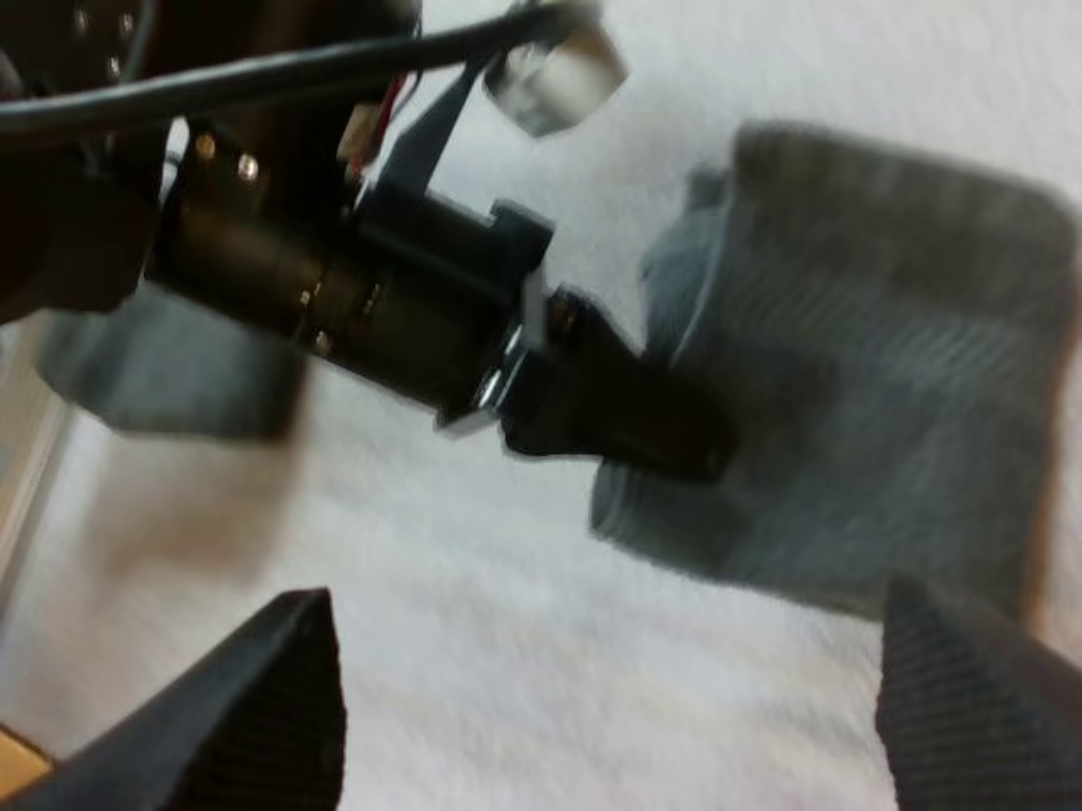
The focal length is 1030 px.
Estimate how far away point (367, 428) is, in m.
0.562
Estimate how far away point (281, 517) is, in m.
0.575
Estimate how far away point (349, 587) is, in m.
0.534
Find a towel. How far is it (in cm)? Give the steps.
Position in the image: (879, 440)
Opposite edges: (800, 602), (900, 147)
Apparent span = sqrt((900 - 800)^2 + (602 - 147)^2) = 466 px
Real span ≈ 18.5 cm
Depth = focal length * real span / apparent span = 1030 * 18.5 / 466 = 40.9 cm
